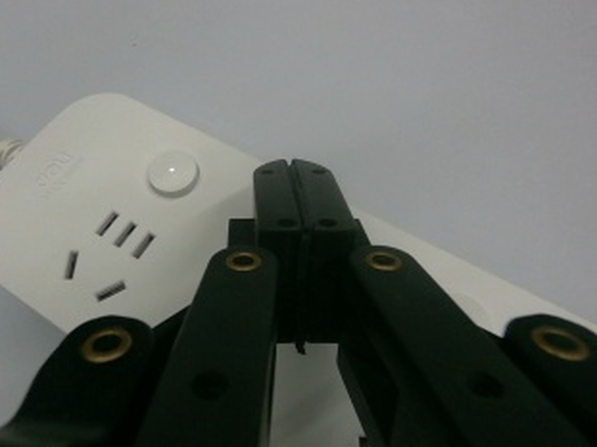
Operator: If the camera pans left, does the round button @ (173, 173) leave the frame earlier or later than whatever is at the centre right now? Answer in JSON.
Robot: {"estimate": "later"}
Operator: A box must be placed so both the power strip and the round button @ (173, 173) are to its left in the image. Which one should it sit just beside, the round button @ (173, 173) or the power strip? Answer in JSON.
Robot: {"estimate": "the round button"}
